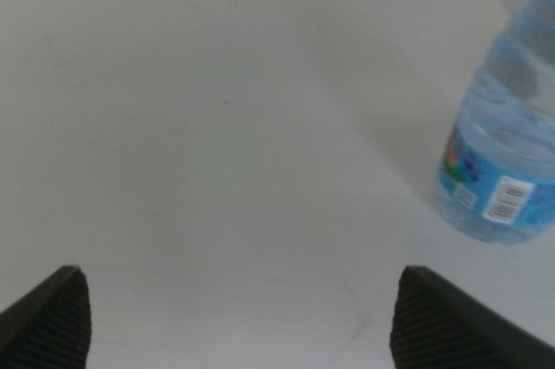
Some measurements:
Estimate how far from the lens the bottle is. Approx. 24.4 cm.
Tell me how far into the scene the barcode at pixel 513,190 sits, measured from the camera. Approx. 25.2 cm.
gripper has to go right for the bottle? Yes.
gripper has to go right for the barcode at pixel 513,190? Yes.
